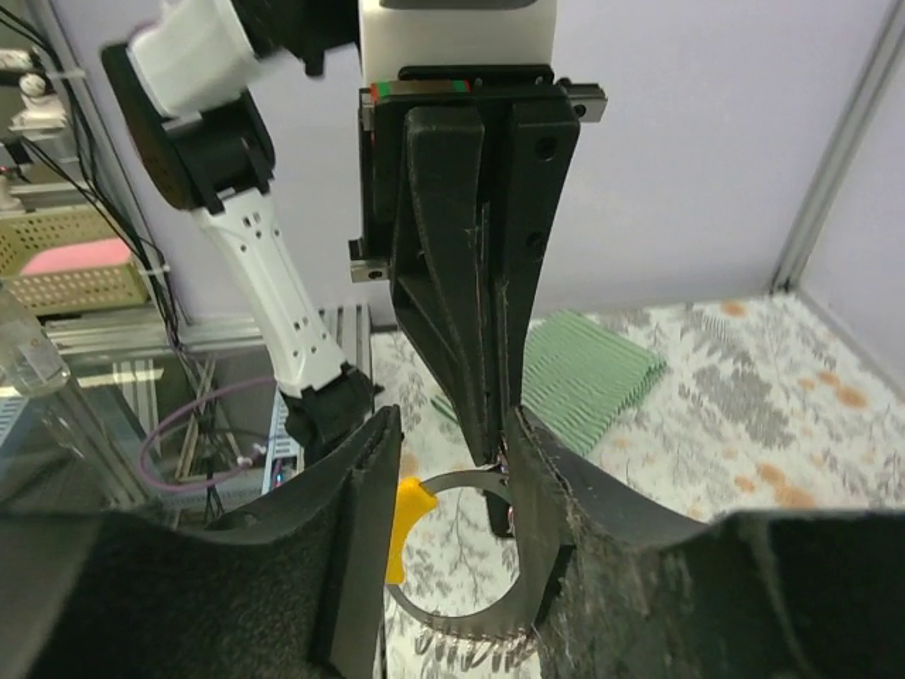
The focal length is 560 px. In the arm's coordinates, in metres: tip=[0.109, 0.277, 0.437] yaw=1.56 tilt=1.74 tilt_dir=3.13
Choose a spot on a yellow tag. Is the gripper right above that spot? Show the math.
Yellow tag: at (413, 501)
Going straight down, the gripper lands: below the picture
Gap right in the picture ≈ -0.018 m
Gap up in the picture ≈ 0.026 m
Picture right, in the arm's axes = (cos(yaw), sin(yaw)) = (cos(1.56), sin(1.56)) = (0.011, 1.000)
Picture up, in the arm's axes = (-sin(yaw), cos(yaw)) = (-1.000, 0.011)
Move = gap right · picture right + gap up · picture up = -0.018 · (0.011, 1.000) + 0.026 · (-1.000, 0.011) = (-0.026, -0.018) m
Goal = tip + move = (0.109, 0.277) + (-0.026, -0.018) = (0.083, 0.259) m
Distance to move = √((-0.026)² + (-0.018)²) = 0.032 m
Lined up (within 0.02 m)? 0.032 ≥ 0.02, so no
